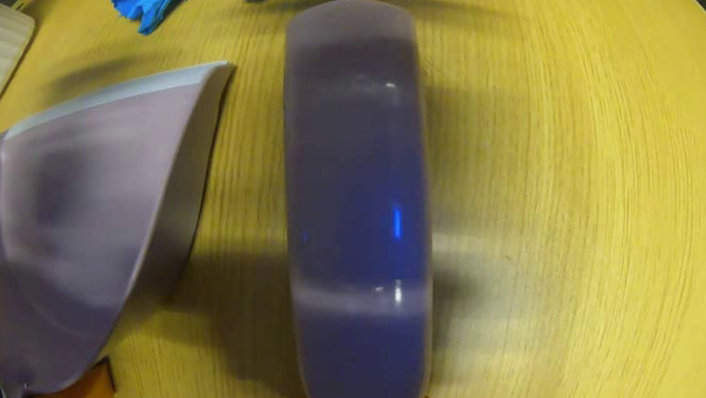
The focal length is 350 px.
Of the spot at (x=552, y=316) and the spot at (x=346, y=272), which one is farther from the camera?
Options: the spot at (x=552, y=316) | the spot at (x=346, y=272)

the spot at (x=552, y=316)

distance the spot at (x=212, y=395) and the spot at (x=469, y=355)
Options: 12.7 centimetres | 23.6 centimetres | 6.8 centimetres

12.7 centimetres

Estimate how far the spot at (x=552, y=316) lies from the spot at (x=590, y=289) in the physical scene.
Options: 1.1 centimetres | 2.3 centimetres

2.3 centimetres

